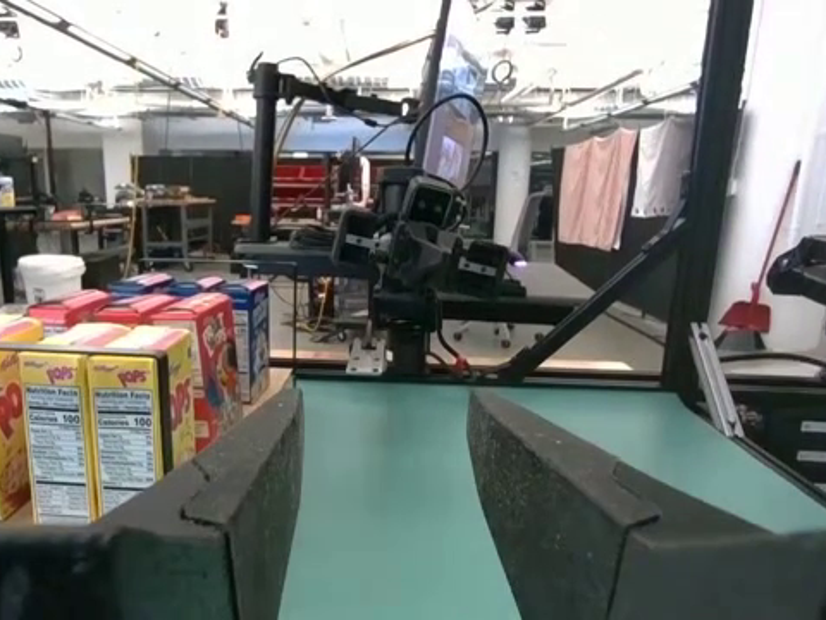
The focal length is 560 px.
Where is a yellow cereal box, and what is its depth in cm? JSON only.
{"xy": [143, 405], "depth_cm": 33.2}
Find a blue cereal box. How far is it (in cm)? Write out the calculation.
Position in the image: (250, 291)
Edge pixels: (243, 280), (253, 401)
Size in the image = √((253 − 243)² + (401 − 280)²) = 121 px
Real size ≈ 12.8 cm
Depth = focal length × real size / size in the image = 560 × 12.8 / 121 = 59.2 cm
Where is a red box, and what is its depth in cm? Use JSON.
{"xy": [200, 312], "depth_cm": 45.1}
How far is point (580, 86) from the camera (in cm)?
496.0
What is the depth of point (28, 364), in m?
0.337
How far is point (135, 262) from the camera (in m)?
5.311
